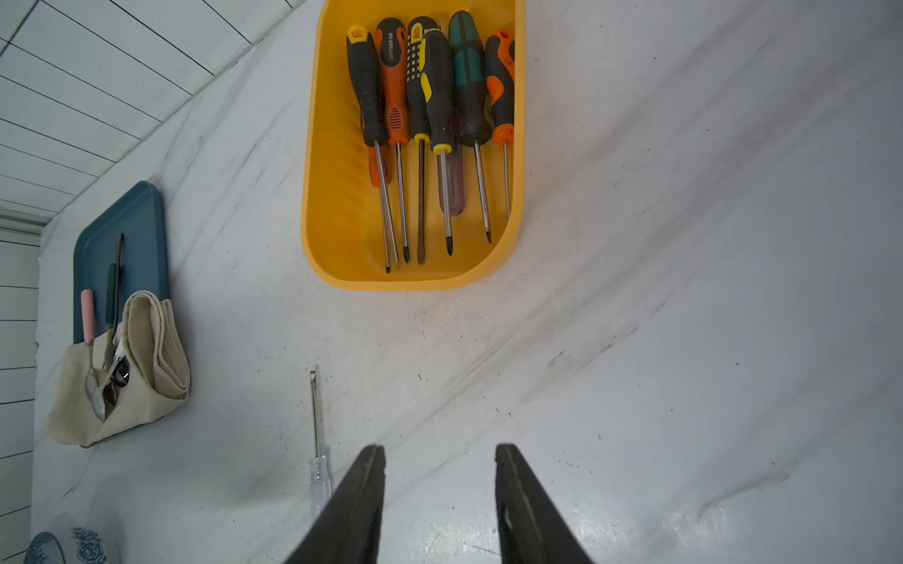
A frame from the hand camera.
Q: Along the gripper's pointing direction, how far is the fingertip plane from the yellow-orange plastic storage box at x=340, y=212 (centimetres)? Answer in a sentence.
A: Measured along the approach axis, the fingertips are short of the yellow-orange plastic storage box at x=340, y=212 by 20.1 cm.
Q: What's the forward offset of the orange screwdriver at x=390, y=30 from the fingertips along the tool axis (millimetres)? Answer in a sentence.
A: The axial distance from the jaws to the orange screwdriver at x=390, y=30 is 267 mm.
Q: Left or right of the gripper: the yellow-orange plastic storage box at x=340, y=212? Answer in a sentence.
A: In the photo, the yellow-orange plastic storage box at x=340, y=212 is found to the left of the gripper.
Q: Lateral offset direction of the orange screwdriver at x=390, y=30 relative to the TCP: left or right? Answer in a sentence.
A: The side of the gripper that the orange screwdriver at x=390, y=30 is on is the left.
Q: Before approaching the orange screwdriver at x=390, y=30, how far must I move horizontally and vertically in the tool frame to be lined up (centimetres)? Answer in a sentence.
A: Aligning the claw with the orange screwdriver at x=390, y=30 in the tool frame takes 4.5 cm left and 14.7 cm up.
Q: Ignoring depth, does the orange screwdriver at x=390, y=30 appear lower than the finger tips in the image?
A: No.
